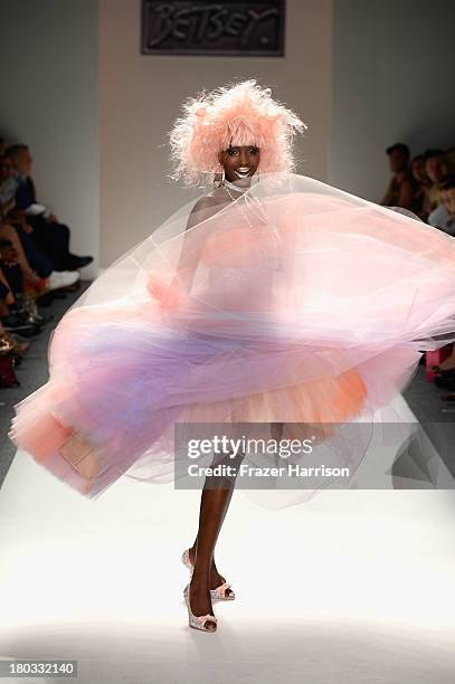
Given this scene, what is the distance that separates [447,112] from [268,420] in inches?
437

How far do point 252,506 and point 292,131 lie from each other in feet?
4.72

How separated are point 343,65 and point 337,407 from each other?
37.6 ft

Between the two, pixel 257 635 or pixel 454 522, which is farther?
pixel 454 522

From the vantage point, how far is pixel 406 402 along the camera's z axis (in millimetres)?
8447

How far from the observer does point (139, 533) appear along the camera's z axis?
19.5ft

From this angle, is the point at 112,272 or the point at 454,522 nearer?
the point at 112,272

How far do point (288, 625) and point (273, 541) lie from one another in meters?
1.00

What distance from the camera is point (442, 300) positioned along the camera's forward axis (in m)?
4.94

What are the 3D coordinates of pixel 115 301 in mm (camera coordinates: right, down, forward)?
(-243, -89, 5046)

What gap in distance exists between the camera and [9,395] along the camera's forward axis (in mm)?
8580

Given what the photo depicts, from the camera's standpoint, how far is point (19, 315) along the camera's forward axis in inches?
430

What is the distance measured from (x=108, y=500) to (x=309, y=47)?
1052 cm

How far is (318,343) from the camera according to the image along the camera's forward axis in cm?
469

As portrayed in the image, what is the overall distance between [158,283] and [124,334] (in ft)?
0.67

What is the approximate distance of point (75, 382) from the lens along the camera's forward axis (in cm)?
473

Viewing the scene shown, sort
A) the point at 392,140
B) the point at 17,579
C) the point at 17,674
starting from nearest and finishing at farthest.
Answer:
the point at 17,674 < the point at 17,579 < the point at 392,140

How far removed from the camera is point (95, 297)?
5159 mm

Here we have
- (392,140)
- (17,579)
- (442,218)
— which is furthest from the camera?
(392,140)

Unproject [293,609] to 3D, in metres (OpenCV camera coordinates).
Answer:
(0.14, 0.58, 5.01)

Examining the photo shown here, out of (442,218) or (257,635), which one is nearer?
(257,635)

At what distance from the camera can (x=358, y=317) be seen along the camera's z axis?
4828 millimetres

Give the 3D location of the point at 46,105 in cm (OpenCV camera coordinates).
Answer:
(-119, -156, 1530)
